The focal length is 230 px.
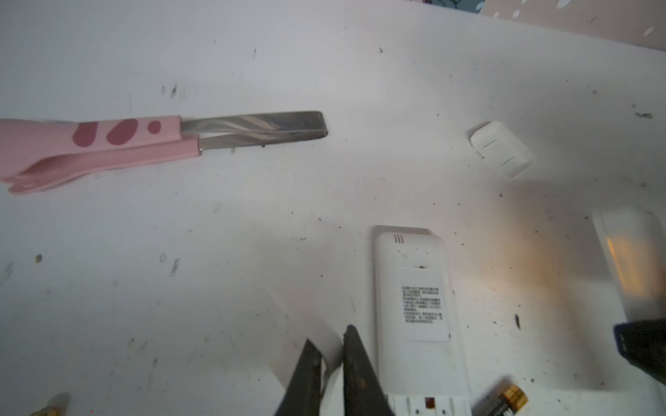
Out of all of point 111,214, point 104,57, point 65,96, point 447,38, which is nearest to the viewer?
point 111,214

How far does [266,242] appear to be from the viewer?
0.174 m

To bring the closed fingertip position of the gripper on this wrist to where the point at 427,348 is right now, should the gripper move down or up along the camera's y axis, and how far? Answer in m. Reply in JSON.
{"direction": "down", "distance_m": 0.033}

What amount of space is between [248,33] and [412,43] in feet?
0.640

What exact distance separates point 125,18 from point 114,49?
4.6cm

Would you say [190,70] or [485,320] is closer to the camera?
[485,320]

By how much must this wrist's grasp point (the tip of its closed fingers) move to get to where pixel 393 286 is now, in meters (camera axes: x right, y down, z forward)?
(0.042, 0.001, 0.062)

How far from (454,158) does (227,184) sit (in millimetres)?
208

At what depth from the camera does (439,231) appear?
19.4 cm

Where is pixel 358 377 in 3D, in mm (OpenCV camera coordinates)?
(8, 47, 68)

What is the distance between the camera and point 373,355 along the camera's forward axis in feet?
0.505

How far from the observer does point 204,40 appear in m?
0.249

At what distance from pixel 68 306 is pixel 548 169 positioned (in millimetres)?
404

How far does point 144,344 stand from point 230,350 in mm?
51

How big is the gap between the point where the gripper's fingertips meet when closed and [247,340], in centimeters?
8.2

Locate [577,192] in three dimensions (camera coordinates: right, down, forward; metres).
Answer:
(0.240, -0.009, 0.229)

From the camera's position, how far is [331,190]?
197mm

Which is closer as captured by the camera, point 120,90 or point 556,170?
point 120,90

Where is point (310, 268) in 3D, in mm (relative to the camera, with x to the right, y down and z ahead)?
(-15, 44, 171)

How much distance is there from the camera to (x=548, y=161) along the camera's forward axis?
0.241m

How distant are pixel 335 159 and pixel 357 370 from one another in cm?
16.3

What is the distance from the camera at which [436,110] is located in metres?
0.250

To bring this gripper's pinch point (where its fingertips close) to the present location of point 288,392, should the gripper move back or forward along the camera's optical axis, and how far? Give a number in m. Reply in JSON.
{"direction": "back", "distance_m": 0.030}

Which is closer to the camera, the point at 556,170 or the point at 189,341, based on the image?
the point at 189,341

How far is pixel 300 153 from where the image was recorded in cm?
20.8

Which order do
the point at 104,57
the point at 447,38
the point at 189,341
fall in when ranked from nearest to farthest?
the point at 189,341
the point at 104,57
the point at 447,38

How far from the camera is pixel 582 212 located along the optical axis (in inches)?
8.64
